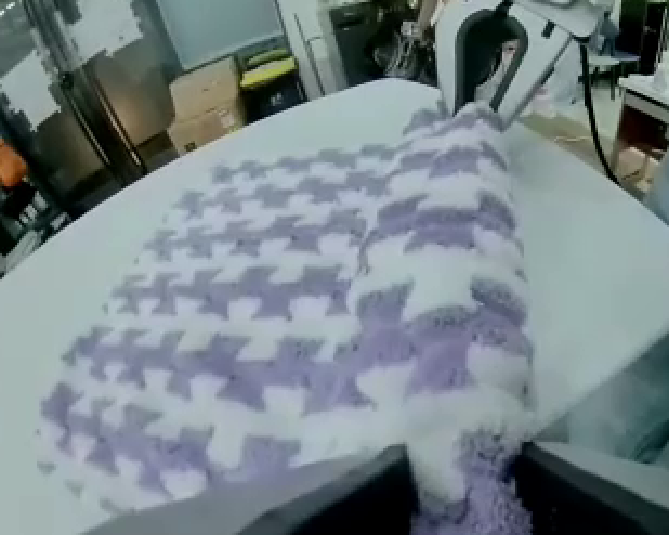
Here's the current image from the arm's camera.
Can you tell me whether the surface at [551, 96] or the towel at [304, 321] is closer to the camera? Pretty sure it's the towel at [304, 321].
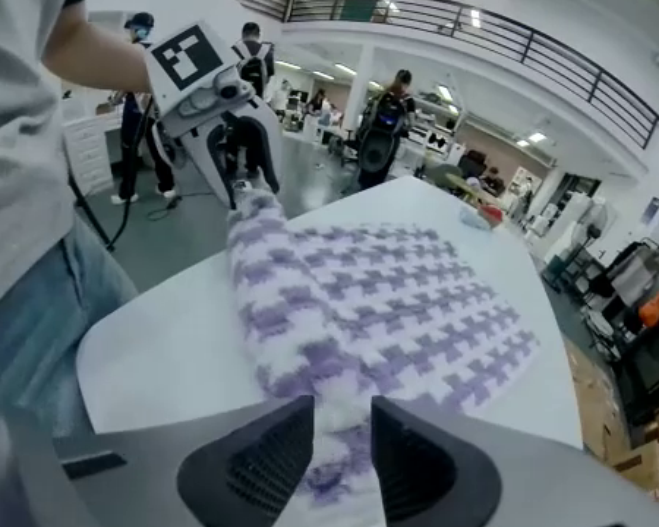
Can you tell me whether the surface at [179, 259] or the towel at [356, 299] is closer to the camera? Pretty sure it's the towel at [356, 299].
